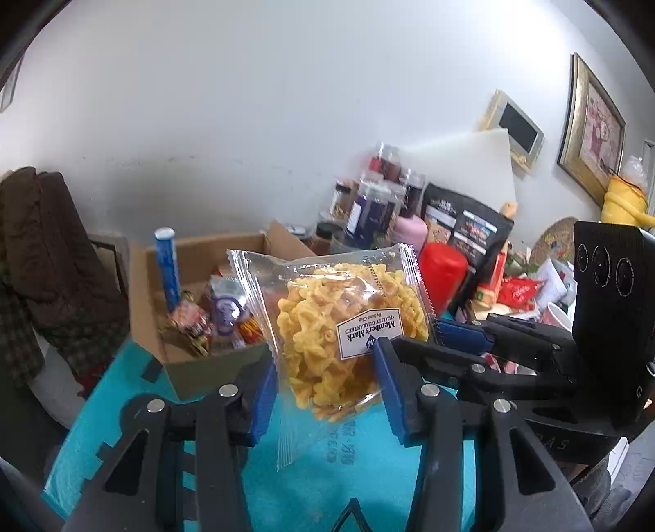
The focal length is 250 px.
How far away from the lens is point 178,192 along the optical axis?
59.7 cm

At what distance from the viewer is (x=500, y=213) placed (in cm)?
45.1

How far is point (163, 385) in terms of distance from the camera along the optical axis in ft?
0.843

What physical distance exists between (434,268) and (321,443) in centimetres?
35.6

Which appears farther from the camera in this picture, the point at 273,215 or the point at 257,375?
the point at 273,215

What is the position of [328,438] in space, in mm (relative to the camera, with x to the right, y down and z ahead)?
(3, 199, 264)

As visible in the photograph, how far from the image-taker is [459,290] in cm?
51.6

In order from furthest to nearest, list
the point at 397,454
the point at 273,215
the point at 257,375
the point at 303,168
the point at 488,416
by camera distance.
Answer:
1. the point at 273,215
2. the point at 303,168
3. the point at 397,454
4. the point at 257,375
5. the point at 488,416

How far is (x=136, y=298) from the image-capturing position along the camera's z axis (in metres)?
0.229

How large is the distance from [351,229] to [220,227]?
412mm

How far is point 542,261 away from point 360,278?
70.5 cm

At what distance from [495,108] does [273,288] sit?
73.3 centimetres

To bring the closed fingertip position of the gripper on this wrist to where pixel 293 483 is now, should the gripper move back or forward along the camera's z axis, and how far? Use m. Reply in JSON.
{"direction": "forward", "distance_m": 0.074}

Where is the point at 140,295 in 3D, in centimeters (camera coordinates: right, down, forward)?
(-22.5, 2.3, 24.2)

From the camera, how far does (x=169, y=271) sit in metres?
0.304

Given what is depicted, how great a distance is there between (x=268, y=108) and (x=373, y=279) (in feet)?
1.849

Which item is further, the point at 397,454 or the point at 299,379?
the point at 397,454

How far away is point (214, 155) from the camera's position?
0.549 m

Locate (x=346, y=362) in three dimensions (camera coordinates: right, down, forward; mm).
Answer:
(9, 39, 111)

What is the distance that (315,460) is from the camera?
0.771ft

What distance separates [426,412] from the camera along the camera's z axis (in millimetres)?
66

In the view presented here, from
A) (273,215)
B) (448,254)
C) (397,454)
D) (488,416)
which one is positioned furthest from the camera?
(273,215)

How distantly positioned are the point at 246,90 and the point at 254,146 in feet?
0.500

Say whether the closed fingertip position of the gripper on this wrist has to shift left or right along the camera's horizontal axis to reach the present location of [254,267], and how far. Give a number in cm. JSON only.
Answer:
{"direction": "left", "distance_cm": 3.4}

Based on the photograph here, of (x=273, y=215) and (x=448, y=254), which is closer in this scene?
(x=448, y=254)

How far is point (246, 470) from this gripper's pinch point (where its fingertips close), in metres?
0.212

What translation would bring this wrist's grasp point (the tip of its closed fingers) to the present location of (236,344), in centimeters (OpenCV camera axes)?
(-11.7, 5.4, 17.4)
